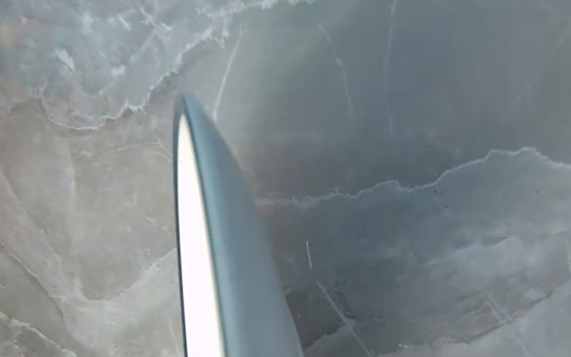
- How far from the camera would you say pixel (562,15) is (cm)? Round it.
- Around 15cm.
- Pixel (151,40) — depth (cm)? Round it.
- Roughly 28cm from the viewpoint.
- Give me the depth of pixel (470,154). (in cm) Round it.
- Around 17cm.
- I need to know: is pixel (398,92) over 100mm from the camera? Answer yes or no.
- yes
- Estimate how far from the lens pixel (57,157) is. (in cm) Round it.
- Its depth is about 34cm.
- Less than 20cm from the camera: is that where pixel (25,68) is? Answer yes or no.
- no
